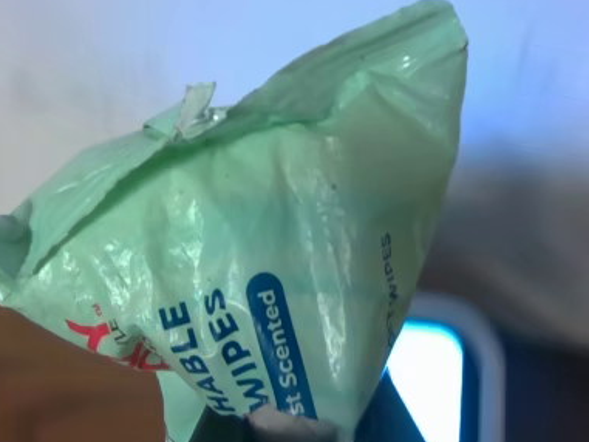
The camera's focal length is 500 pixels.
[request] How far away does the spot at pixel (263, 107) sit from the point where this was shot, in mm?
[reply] Maybe 74 millimeters.
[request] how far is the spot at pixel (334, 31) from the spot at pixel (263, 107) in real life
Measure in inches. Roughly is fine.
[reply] 4 inches or so.
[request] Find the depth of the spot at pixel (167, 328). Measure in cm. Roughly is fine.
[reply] The spot at pixel (167, 328) sits about 7 centimeters away.
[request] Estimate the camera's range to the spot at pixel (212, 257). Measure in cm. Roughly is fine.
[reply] Looks like 7 centimeters.
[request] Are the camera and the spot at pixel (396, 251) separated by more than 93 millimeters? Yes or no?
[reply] No.
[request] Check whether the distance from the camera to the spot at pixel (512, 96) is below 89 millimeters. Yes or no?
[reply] No.
